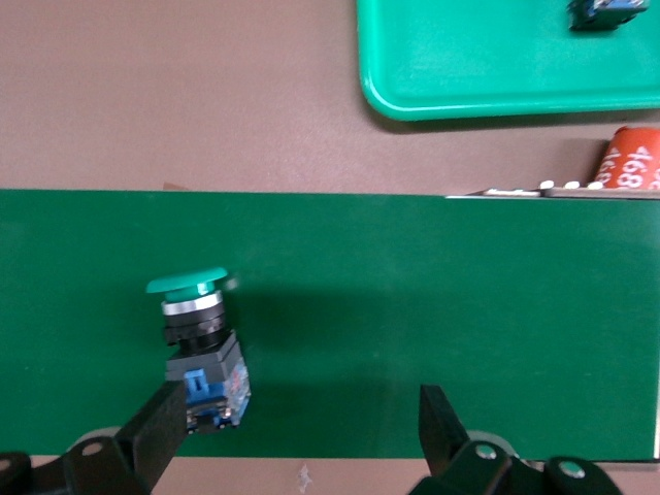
Query: The surface at [94, 271] and the surface at [584, 128]: which is further from the camera?
Result: the surface at [584, 128]
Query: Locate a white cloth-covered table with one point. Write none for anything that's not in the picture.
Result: none
Query: From the camera's point of view, is the button seen at [200, 347] more than 100 millimetres away? Answer yes or no. Write none for anything that's not in the picture.
Result: yes
Query: How far is the surface at [635, 52] located from the surface at [319, 204] (mm)? A rough figure will do. Say it as you would aloud.
Result: two hundred sixty millimetres
